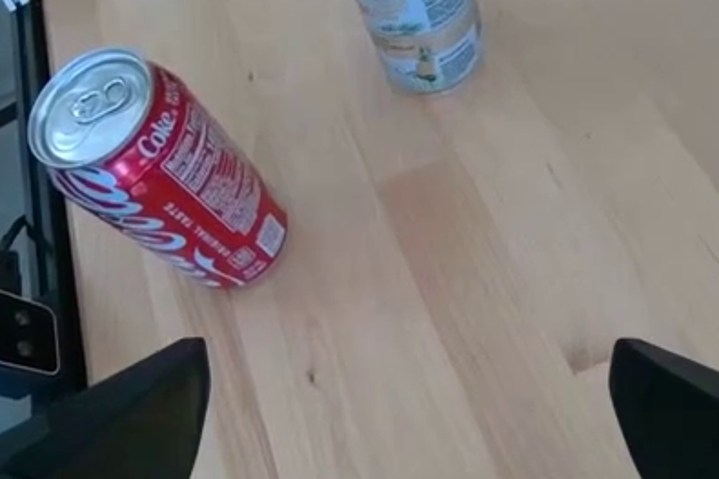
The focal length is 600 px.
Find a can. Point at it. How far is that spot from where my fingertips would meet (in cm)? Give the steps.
Where the fingertips would meet: pixel (420, 374), depth ≈ 10.9 cm
Can: pixel (146, 163), depth ≈ 22.1 cm
Ahead = object depth − fingertip depth = 22.1 − 10.9 = 11.2 cm
Right of the fingertips ≈ -9.1 cm
Down from the fingertips ≈ -6.0 cm
Distance = √(ahead² + right² + down²) = √(11.2² + (-9.1)² + (-6.0)²) = 15.6 cm
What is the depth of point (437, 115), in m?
0.323
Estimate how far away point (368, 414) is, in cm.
27.5
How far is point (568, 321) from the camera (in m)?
0.263
